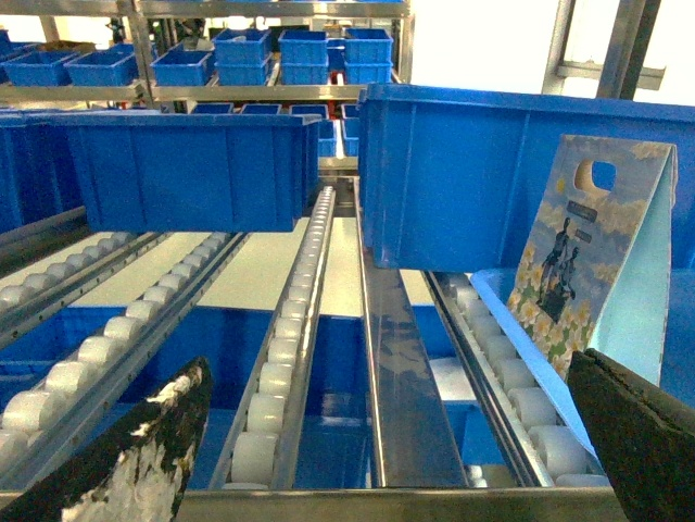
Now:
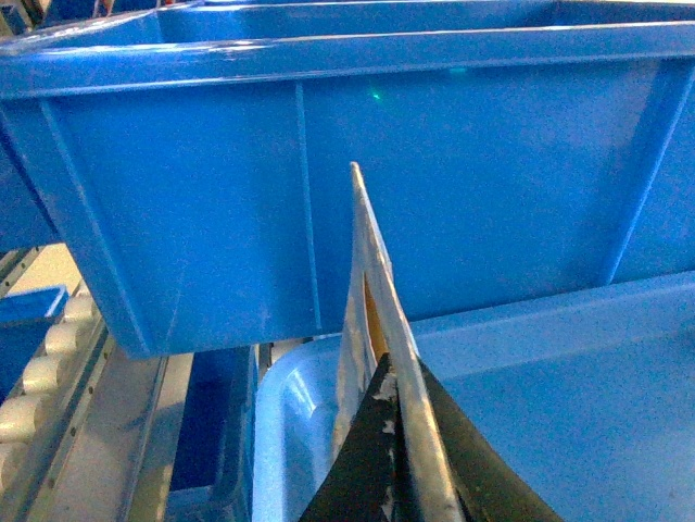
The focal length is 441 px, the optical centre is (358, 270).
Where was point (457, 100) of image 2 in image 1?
[602, 133]
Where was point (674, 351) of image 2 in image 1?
out of view
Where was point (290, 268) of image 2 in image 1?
[493, 219]
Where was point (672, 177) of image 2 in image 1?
out of view
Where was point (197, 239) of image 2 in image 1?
[448, 193]
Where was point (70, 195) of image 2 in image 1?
[399, 156]
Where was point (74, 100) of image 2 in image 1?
[424, 109]
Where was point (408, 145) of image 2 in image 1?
hidden
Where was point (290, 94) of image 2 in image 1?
[522, 118]
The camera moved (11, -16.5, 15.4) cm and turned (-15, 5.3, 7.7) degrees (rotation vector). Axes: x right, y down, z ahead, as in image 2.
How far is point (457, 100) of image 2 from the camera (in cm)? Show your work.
Match in image 1: (602, 133)
Lens distortion: small
Corrected for the turn = (602, 133) rotated by (15, -5.3, -7.7) degrees = (550, -31)
Disparity in y = -31 - 100 = -131 px
Pixels from centre = -31 - 270 = -301 px
Depth = (focal length * move down - pixels from centre * move ahead) / disparity = (441 * (-16.5) - (-301) * 15.4) / (-131) = (-7276.5 - (-4635.4)) / (-131) = -2641.1 / (-131) = 20.2 cm
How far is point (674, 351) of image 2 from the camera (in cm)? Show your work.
Match in image 1: out of view, so can't triangulate
Depth by eye: about 28.8 cm
